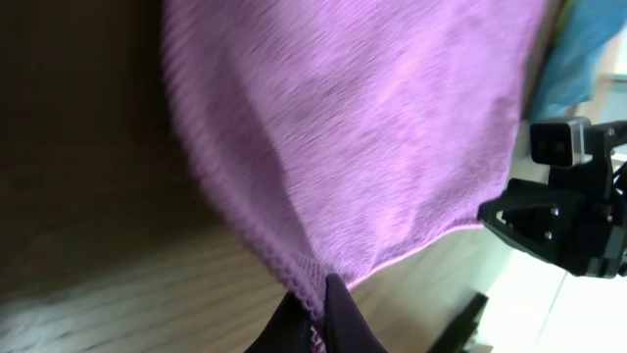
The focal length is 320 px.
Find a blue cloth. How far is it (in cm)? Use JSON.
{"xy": [595, 24], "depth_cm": 34.8}
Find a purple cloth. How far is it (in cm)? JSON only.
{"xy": [345, 98], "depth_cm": 12.1}
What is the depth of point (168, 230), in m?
0.09
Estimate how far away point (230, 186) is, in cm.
9.6
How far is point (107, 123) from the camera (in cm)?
6.7
